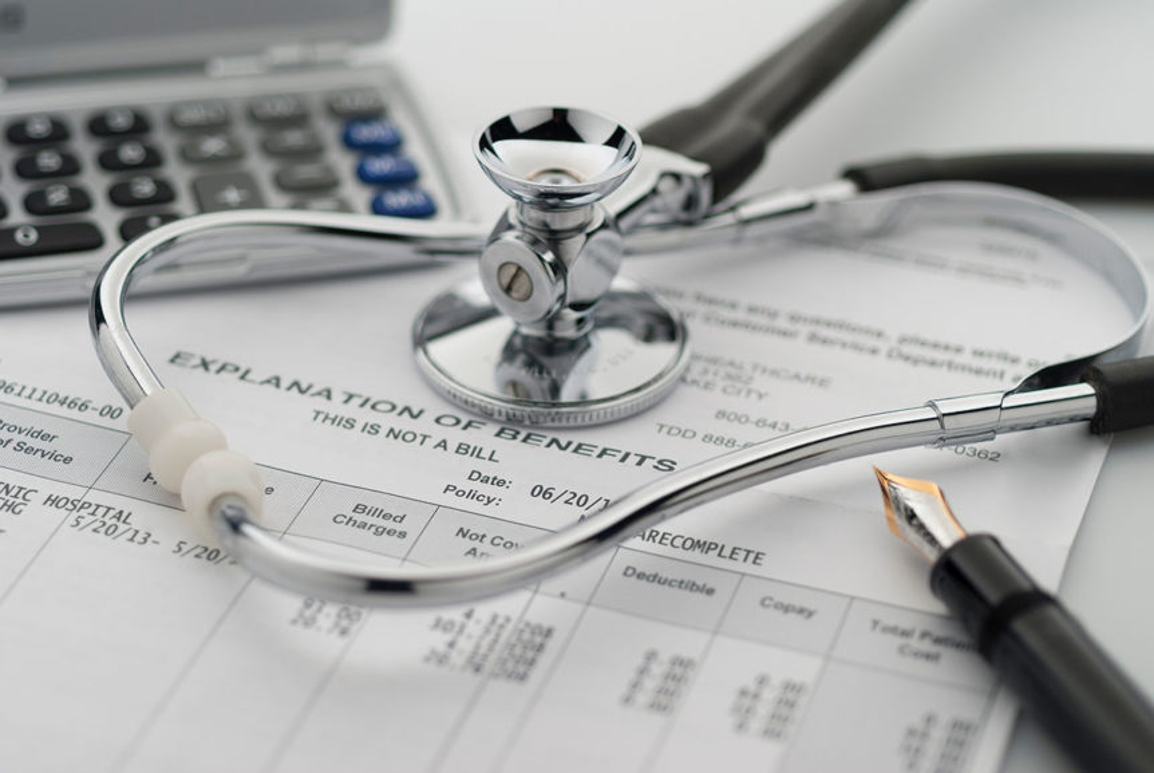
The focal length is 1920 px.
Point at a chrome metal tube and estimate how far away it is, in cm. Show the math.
Position in the image: (633, 505)
Edge pixels: (245, 566), (1089, 398)
Size in the image = √((1089 − 245)² + (566 − 398)²) = 861 px
Actual size ≈ 12.6 cm
Depth = focal length × actual size ÷ size in the image = 1920 × 12.6 ÷ 861 = 28.1 cm
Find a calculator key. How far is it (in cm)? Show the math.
Position in the image: (226, 192)
Edge pixels: (193, 192), (260, 192)
Size in the image = 260 − 193 = 67 px
Actual size ≈ 1.3 cm
Depth = focal length × actual size ÷ size in the image = 1920 × 1.3 ÷ 67 = 37.3 cm
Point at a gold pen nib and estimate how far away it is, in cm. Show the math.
Position in the image: (919, 513)
Edge pixels: (874, 468), (949, 545)
Size in the image = √((949 − 874)² + (545 − 468)²) = 107 px
Actual size ≈ 1.7 cm
Depth = focal length × actual size ÷ size in the image = 1920 × 1.7 ÷ 107 = 30.5 cm
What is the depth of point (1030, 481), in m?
0.317
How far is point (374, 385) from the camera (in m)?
0.338
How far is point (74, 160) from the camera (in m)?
0.372
